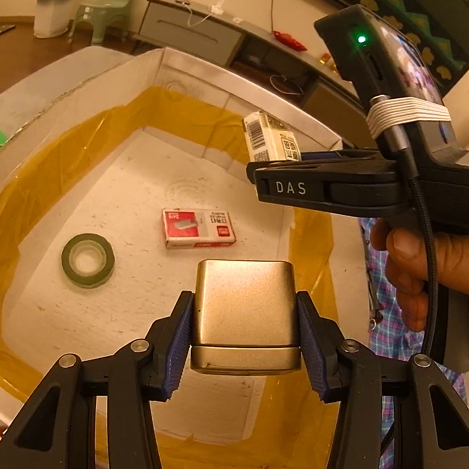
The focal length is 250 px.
Tell me how wide the metal tin at column 245, row 313 is. A rough figure will do. Tell me briefly. -> 5 centimeters or so.
need distance the cardboard box at column 181, row 65 to the metal tin at column 245, row 313
A rough figure will do. Tell me briefly. -> roughly 25 centimeters
what is distance of the cardboard box at column 181, row 65 to the camera
A rough figure will do. Tell me briefly. -> I'd say 22 centimeters.
